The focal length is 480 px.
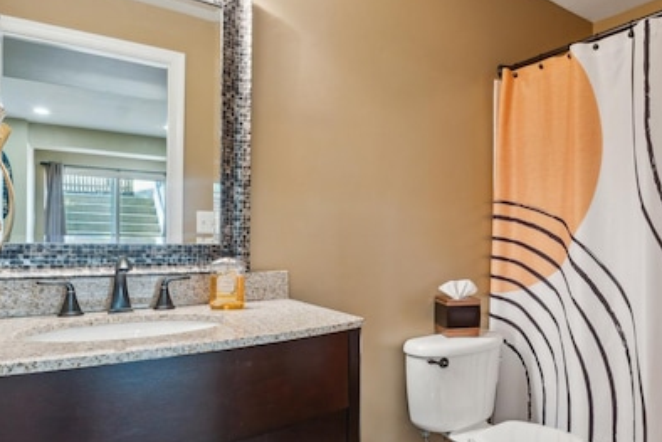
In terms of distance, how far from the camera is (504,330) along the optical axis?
2.14m

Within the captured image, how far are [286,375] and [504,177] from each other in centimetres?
152

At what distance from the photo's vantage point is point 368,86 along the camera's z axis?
1.93 meters

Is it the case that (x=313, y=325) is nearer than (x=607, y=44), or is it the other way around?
(x=313, y=325)

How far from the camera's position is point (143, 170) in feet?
5.11

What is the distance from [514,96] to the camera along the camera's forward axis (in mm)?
2177

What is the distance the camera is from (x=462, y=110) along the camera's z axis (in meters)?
2.18

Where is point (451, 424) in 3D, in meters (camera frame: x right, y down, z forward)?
(0.49, 0.82, 1.84)

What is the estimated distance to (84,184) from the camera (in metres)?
1.48

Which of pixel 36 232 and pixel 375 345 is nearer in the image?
pixel 36 232

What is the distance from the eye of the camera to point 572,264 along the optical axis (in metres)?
1.88

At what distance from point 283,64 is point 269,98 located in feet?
0.44

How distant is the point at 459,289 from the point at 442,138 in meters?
0.67

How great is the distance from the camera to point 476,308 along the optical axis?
1.97 m

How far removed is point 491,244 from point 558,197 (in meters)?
0.40

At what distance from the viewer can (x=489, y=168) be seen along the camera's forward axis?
7.38 feet

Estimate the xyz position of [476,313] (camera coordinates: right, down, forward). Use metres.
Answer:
(0.63, 0.40, 1.97)

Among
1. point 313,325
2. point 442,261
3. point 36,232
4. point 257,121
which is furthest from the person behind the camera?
point 442,261

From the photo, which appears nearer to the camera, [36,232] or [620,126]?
[36,232]

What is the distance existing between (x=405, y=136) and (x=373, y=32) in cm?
42

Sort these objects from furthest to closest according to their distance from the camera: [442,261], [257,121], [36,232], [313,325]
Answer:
[442,261] → [257,121] → [36,232] → [313,325]

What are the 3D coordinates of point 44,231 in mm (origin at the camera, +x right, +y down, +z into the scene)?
(-743, 33, 1410)

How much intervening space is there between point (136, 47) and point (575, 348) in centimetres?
190
